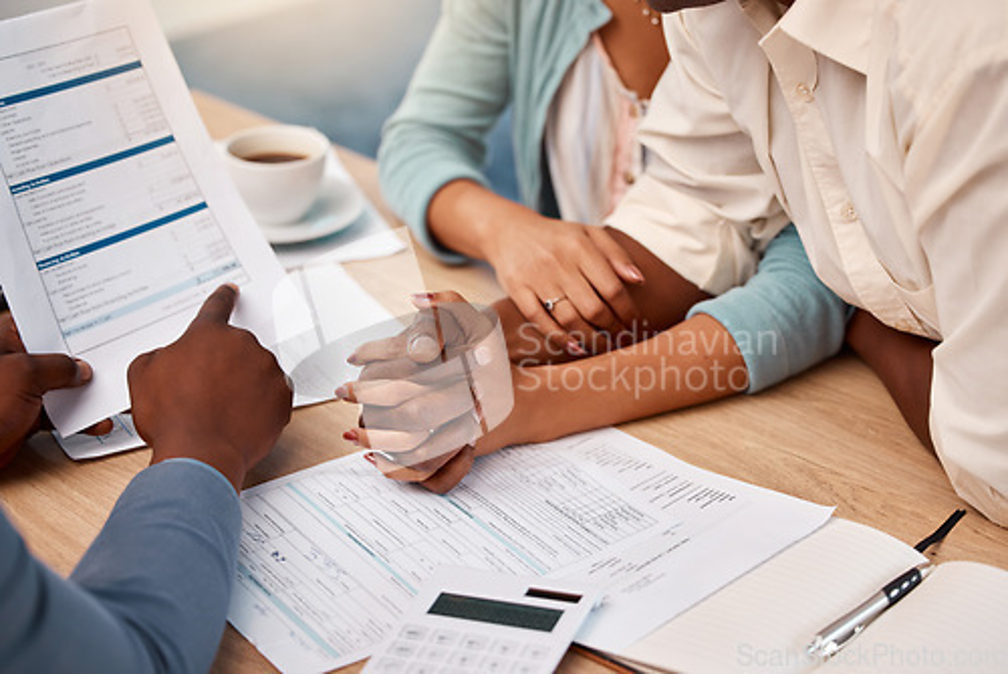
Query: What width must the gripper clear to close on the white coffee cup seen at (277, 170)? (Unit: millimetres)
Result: ~98 millimetres
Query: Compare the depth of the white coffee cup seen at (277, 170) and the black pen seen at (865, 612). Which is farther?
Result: the white coffee cup
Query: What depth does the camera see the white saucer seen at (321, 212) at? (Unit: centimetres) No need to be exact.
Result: ~159 centimetres
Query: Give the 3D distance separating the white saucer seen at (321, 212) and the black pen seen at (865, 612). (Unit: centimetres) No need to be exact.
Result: ~75 centimetres
